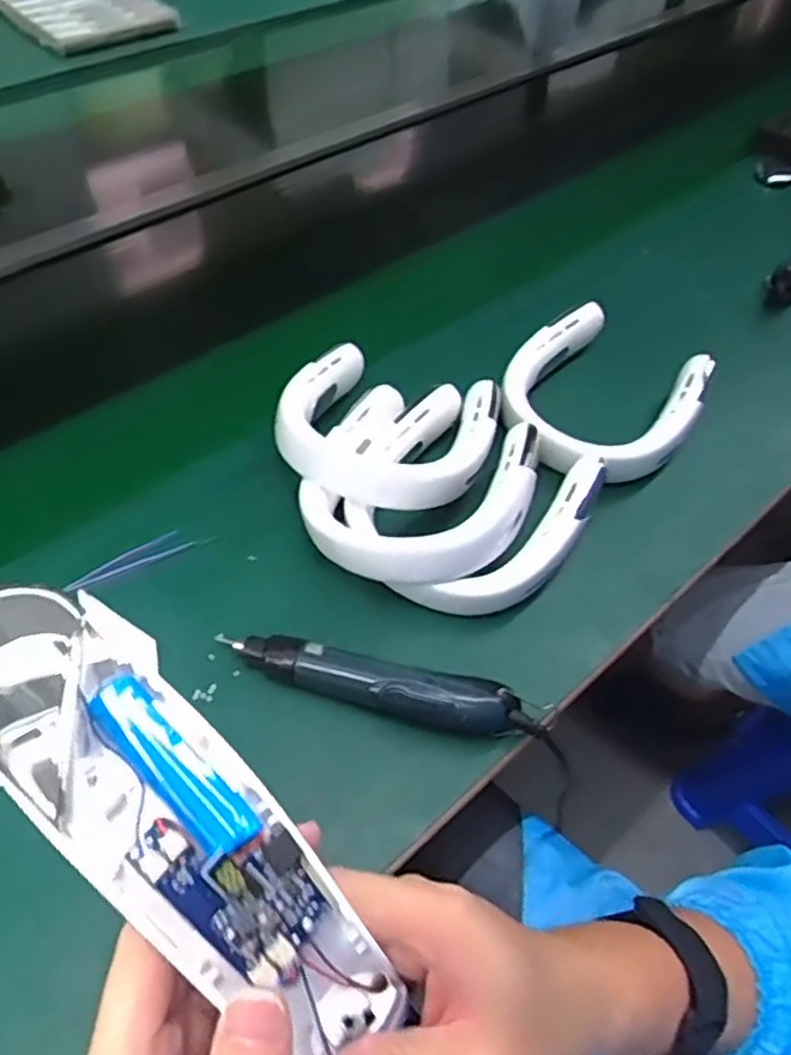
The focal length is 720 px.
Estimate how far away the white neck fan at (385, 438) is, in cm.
64.3
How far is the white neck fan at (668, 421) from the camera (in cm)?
72.3
